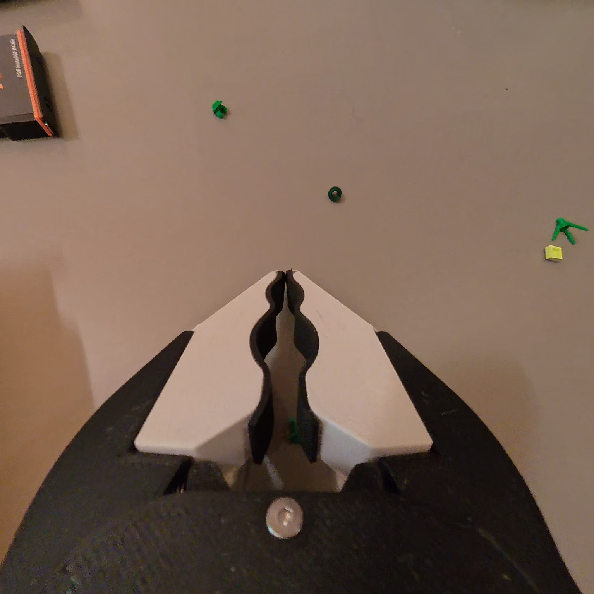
Looking at this photo, is the surface at column 225, row 395 farther from the camera than the green sprig at column 563, row 227? Return a boolean.
Answer:
False
Please report the distance between the lens and the lime tile at column 554, row 253.
Answer:
I'd say 7.8 inches.
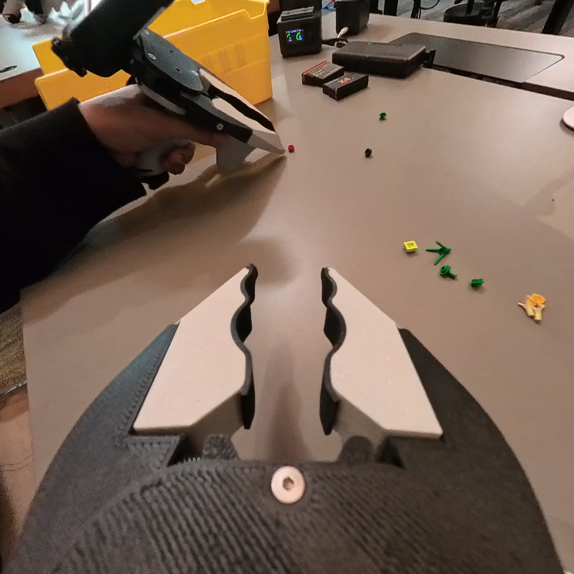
Looking at this photo, is the stud at column 291, row 148 farther from the camera than the green sprig at column 438, row 251? Return a boolean.
Answer:
True
Please report the distance between the lens and the yellow bin at column 210, row 43.
Answer:
I'd say 13.5 inches.
